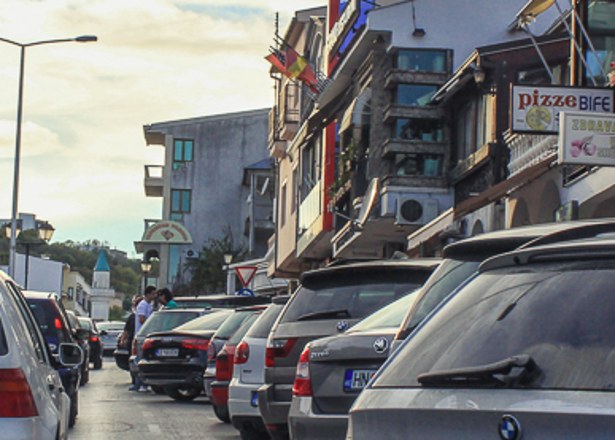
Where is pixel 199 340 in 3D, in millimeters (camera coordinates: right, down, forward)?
(-1792, 2003, 23452)

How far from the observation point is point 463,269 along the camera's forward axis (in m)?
8.07

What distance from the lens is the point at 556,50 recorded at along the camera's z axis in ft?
99.0

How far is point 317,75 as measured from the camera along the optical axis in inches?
1810

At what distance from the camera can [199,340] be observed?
23.5 m

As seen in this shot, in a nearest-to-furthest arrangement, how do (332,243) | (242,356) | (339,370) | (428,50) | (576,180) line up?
1. (339,370)
2. (242,356)
3. (576,180)
4. (428,50)
5. (332,243)

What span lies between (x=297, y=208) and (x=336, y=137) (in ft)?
35.9

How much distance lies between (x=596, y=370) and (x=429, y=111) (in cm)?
3228

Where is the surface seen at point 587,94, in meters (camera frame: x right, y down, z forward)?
(3.91, -1.76, 20.15)

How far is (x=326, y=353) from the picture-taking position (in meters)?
9.30

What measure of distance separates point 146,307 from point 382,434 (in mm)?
26695

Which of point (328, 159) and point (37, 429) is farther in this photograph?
point (328, 159)

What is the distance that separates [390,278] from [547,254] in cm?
636

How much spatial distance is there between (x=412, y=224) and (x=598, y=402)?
32128 millimetres

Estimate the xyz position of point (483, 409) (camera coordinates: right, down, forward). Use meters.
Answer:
(0.50, 0.54, 4.07)

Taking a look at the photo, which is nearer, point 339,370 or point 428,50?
point 339,370

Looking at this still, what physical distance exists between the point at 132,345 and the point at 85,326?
27.6 ft

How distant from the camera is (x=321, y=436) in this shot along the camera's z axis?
9.22m

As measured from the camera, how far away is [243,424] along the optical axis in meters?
13.8

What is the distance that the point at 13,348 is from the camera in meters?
7.11

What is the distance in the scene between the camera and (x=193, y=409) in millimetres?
21662

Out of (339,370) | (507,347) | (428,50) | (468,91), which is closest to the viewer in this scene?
(507,347)
